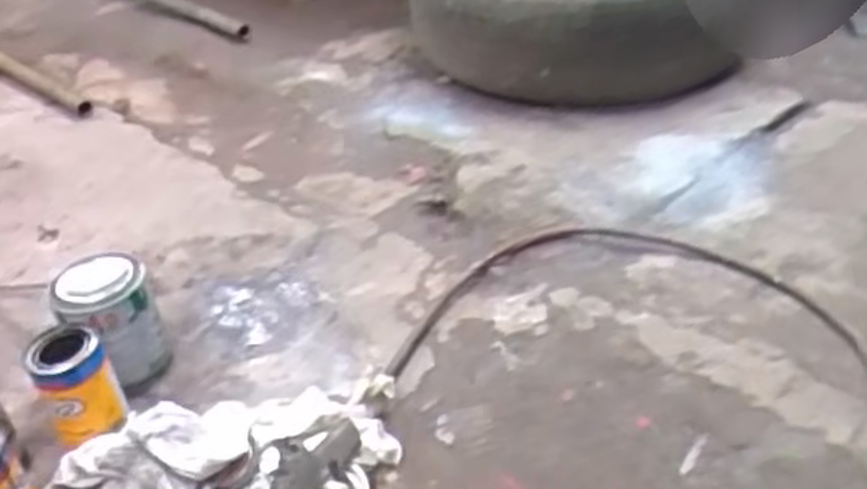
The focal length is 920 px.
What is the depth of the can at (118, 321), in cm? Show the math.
Opposite edges: (86, 256), (129, 391)
Real span ≈ 15.7 cm
Span in pixels = √((129 - 86)² + (391 - 256)²) = 142 px
Distance from the camera = focal length · real span / span in pixels = 920 · 15.7 / 142 = 101.7 cm
